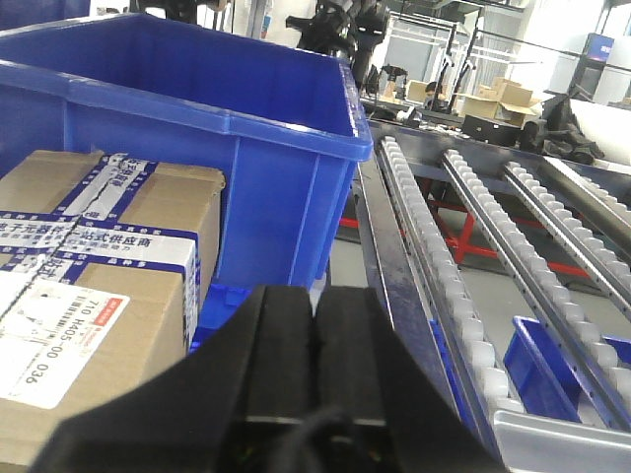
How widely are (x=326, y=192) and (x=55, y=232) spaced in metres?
0.20

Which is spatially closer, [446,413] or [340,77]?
[446,413]

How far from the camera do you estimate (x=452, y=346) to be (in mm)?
482

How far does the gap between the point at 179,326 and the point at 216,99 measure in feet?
1.82

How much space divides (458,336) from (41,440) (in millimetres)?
390

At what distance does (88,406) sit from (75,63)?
47.3cm

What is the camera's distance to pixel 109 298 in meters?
0.27

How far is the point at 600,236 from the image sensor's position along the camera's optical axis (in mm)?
853

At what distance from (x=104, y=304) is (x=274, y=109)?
574 mm

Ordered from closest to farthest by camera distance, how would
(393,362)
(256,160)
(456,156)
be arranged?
(393,362)
(256,160)
(456,156)

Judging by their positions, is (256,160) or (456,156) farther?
(456,156)

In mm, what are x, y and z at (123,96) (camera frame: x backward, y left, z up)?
(-356, 130, 86)

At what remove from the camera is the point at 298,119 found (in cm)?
78.4

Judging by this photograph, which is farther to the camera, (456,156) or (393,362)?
(456,156)

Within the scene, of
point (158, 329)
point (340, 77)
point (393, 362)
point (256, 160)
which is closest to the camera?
point (393, 362)

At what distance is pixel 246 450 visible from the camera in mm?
74

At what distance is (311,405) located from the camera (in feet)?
0.26

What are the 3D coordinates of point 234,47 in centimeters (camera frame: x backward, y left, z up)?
(-79.1, 11.1, 27.0)

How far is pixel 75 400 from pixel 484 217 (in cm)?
72.7

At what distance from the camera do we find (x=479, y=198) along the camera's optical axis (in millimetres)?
861

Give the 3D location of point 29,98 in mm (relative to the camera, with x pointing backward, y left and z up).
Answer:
(-382, 212, 91)

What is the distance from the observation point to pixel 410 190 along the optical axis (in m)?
0.83

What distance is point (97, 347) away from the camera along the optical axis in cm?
24.9
